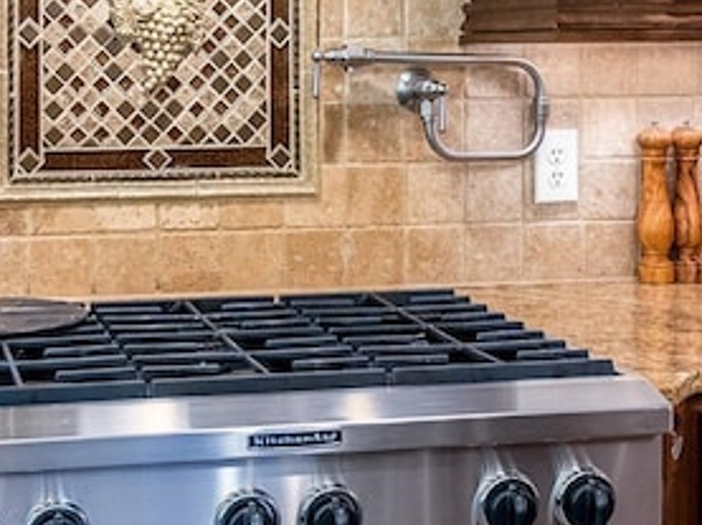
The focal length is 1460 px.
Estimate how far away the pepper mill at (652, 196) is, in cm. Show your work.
Opposite edges: (655, 128), (654, 283)
Actual size ≈ 27.1 cm
Size in pixels = √((655 − 654)² + (283 − 128)²) = 155 px
Distance from the camera = focal length × actual size / size in pixels = 1460 × 27.1 / 155 = 255.3 cm
